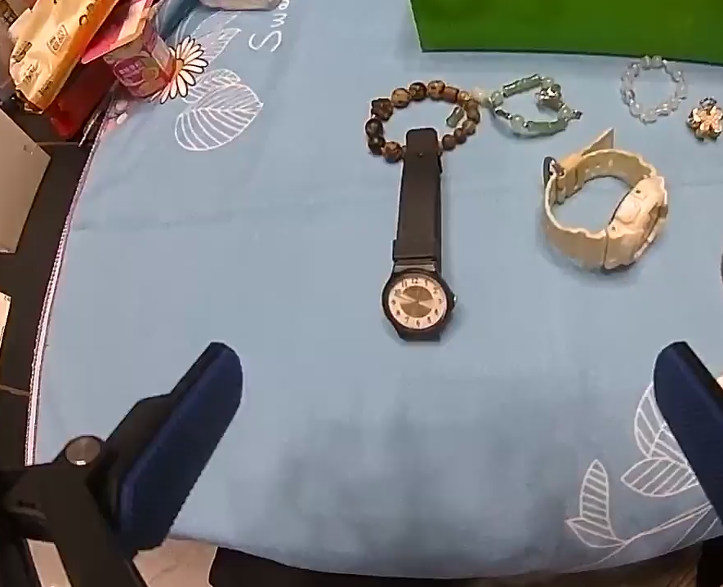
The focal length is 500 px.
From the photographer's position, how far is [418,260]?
9.15 inches

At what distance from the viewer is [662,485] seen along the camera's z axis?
191 millimetres

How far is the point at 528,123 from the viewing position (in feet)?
0.852

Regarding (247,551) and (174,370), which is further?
(174,370)

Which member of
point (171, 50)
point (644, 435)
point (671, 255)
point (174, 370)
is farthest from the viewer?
point (171, 50)

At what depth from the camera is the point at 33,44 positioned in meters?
0.312

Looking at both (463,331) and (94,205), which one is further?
(94,205)

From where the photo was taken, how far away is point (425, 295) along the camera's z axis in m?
0.233

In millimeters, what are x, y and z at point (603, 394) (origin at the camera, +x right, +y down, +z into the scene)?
(110, 51, 213)

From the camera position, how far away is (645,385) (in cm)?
20.8

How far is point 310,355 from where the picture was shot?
260 mm

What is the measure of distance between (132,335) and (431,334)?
0.186m

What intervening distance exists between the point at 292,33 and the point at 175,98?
107mm

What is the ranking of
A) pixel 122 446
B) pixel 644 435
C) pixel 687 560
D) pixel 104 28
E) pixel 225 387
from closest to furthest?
pixel 122 446, pixel 225 387, pixel 644 435, pixel 104 28, pixel 687 560

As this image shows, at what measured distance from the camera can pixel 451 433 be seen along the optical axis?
0.228m

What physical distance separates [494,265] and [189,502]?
0.211 meters

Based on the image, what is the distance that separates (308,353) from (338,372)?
0.064 ft

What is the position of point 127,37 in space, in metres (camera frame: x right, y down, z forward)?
(-0.185, -0.180, 0.314)

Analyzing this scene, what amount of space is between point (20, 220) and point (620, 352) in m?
0.458

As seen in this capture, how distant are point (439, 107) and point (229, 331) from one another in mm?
184

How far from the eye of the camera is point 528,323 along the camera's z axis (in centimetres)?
23.5

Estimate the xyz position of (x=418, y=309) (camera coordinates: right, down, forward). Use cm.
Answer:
(2.7, 0.8, 23.5)

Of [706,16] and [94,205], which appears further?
[94,205]
